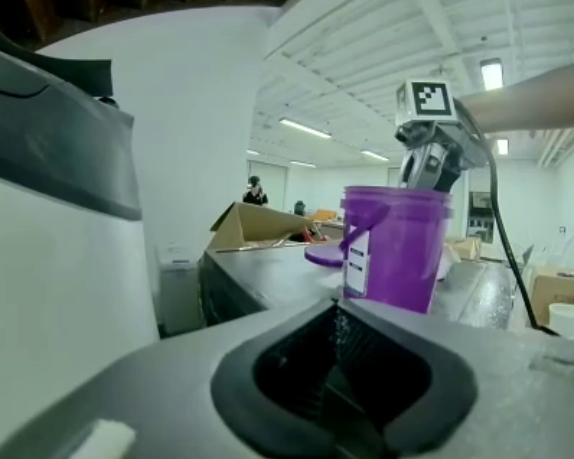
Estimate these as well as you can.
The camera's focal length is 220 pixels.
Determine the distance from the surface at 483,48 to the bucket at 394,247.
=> Somewhere around 239.9 cm.
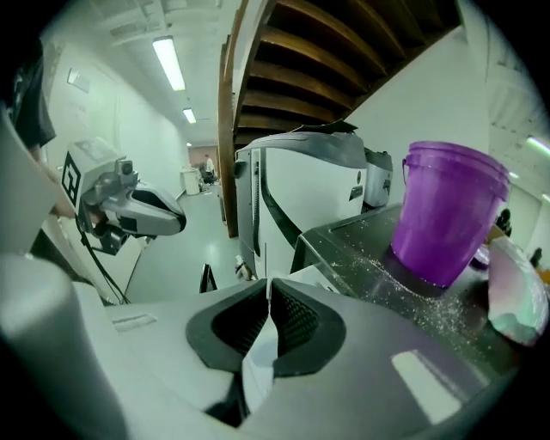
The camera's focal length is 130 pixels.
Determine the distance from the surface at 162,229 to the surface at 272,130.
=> Somewhere around 160.0 cm.
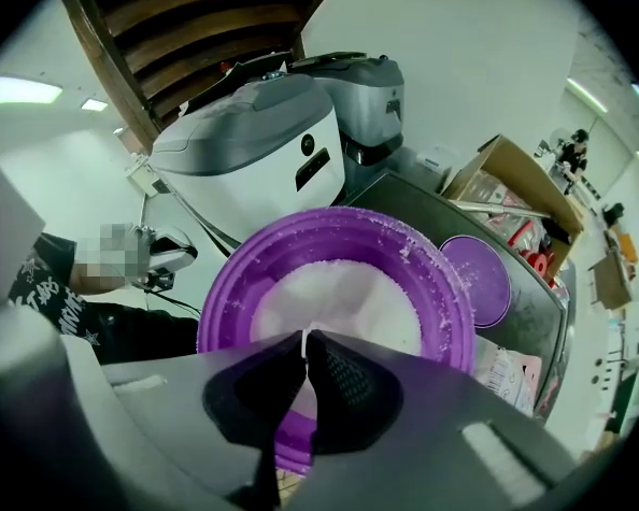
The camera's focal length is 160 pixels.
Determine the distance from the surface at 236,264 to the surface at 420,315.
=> Somewhere around 15.1 cm.
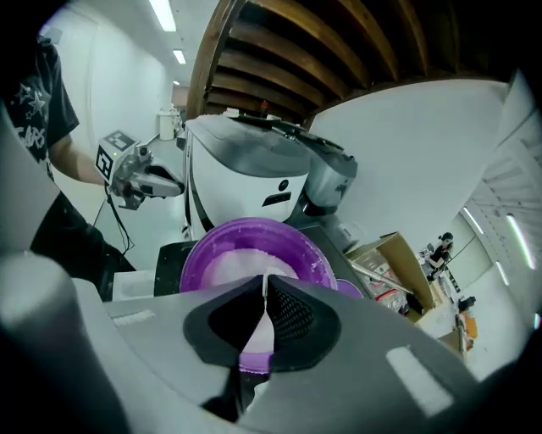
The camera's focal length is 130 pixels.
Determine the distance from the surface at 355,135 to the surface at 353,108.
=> Somewhere around 27.9 cm.
